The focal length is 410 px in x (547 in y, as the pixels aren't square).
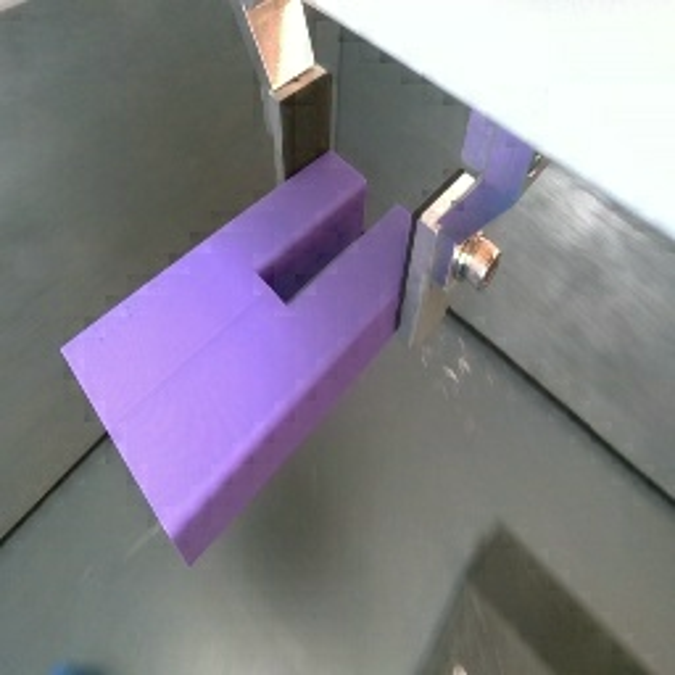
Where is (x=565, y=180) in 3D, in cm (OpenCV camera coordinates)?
(19.7, -10.0, 34.2)

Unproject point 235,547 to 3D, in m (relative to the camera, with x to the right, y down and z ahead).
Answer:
(-0.066, 0.110, 0.291)

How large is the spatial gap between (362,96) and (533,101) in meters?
0.383

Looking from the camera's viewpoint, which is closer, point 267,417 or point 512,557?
point 267,417

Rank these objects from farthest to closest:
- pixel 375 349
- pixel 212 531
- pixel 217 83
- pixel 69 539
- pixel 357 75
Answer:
pixel 357 75, pixel 217 83, pixel 69 539, pixel 375 349, pixel 212 531

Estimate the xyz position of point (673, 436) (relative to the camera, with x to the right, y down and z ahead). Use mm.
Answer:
(268, 56, 319)

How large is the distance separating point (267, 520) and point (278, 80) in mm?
229

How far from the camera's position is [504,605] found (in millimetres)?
274

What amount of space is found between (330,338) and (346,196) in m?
0.053

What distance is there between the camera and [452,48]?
0.072 meters

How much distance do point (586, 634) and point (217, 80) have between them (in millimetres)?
403

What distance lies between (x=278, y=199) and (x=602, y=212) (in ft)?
0.993

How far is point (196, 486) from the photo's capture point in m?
0.100

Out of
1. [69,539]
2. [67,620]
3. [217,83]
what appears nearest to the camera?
[67,620]

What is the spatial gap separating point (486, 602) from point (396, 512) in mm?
74

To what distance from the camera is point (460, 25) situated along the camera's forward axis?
70 mm

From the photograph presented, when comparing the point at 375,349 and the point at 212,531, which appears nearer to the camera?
the point at 212,531

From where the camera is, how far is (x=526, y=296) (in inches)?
14.06

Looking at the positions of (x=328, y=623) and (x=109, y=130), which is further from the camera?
(x=109, y=130)

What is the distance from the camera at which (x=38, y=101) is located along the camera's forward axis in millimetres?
271

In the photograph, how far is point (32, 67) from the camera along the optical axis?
0.268 meters

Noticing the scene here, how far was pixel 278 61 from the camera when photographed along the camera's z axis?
0.142 m

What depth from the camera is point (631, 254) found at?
0.325 metres
